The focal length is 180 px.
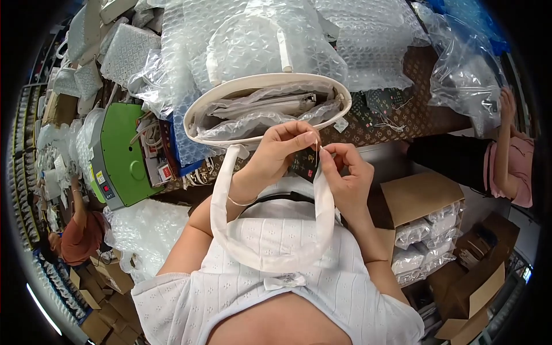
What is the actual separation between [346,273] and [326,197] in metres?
0.106

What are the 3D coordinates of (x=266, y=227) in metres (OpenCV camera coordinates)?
(-0.016, 0.071, 0.255)

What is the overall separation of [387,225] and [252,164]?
2.902 feet

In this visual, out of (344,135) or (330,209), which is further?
(344,135)

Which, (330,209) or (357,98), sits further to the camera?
(357,98)

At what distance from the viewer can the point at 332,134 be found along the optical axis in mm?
561

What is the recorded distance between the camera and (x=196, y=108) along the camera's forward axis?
31.8 centimetres

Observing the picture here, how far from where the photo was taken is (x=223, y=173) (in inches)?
10.94

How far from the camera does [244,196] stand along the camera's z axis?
11.53 inches

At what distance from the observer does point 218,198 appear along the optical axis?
0.244m

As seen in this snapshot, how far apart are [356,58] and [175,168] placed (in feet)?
2.376

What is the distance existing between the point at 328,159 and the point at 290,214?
145mm

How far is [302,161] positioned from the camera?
0.313 m

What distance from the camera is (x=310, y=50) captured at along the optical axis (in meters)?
0.344

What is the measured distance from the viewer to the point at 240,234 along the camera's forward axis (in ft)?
0.785

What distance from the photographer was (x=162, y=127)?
1.733 feet

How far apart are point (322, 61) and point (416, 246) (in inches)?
52.67

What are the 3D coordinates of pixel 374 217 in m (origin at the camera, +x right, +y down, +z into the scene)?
(0.540, 0.206, 0.860)

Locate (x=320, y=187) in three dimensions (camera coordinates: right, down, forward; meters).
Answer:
(0.060, 0.011, 0.246)

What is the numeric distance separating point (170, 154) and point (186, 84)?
0.881 ft
